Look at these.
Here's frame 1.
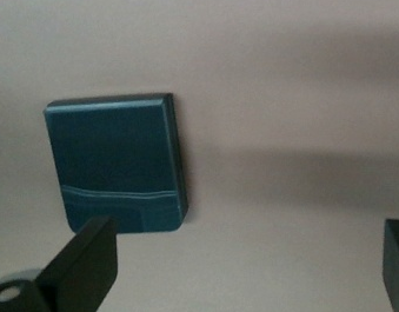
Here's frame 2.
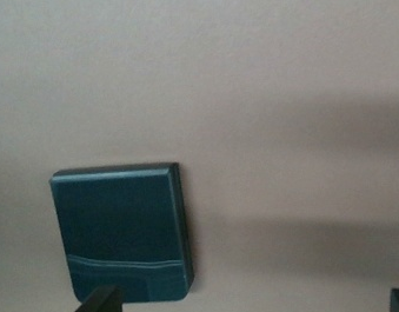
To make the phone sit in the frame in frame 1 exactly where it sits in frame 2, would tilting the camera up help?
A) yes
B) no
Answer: A
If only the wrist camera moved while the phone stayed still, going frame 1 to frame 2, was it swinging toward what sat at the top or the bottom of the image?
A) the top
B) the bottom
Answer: A
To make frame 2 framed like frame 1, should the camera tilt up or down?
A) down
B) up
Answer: A
